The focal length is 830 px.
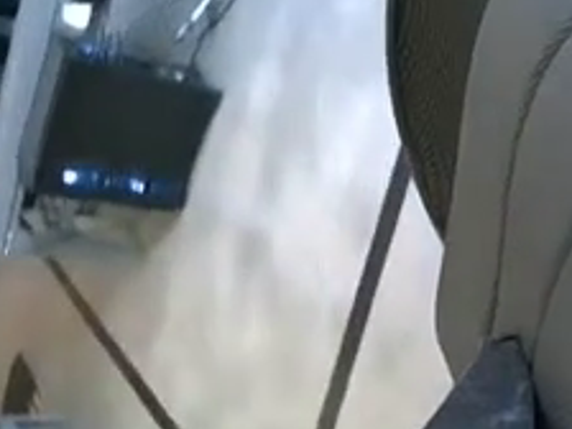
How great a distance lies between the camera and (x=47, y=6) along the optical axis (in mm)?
2958

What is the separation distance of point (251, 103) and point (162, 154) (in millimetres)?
395

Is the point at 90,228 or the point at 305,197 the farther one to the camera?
the point at 90,228

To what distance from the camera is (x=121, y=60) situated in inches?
108.81

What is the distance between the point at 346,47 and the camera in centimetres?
226.8

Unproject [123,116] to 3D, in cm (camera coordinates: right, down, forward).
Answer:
(-49.4, -31.1, 281.0)

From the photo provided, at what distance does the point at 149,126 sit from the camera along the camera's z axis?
284.5 centimetres

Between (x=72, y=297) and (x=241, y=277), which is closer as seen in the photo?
(x=241, y=277)

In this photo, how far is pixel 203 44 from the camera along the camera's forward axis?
3.035 metres

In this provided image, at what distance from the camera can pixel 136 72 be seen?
9.075ft

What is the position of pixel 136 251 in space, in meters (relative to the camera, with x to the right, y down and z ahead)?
(-0.535, 0.141, 3.276)

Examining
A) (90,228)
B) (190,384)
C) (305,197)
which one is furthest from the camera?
(90,228)

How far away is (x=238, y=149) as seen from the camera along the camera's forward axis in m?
2.721

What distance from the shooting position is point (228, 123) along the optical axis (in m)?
2.796

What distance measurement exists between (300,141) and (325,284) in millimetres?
447

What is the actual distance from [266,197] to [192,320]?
554 mm

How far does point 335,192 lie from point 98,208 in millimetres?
1279

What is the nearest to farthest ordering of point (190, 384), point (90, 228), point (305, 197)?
point (305, 197) < point (190, 384) < point (90, 228)

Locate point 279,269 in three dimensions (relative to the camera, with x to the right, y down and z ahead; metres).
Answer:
(-0.008, 0.158, 2.419)

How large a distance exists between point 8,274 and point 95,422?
1.508 m

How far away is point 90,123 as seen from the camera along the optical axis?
9.192 feet

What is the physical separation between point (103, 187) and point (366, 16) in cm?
114.1
